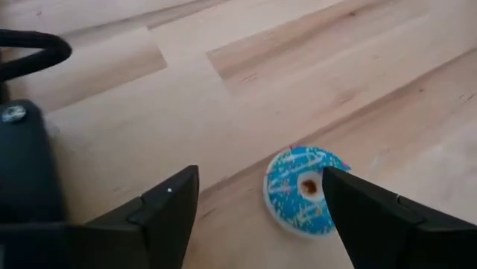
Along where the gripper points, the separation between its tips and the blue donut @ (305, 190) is 0.014 meters.
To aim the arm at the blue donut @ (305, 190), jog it 0.024 meters right and 0.014 meters down.
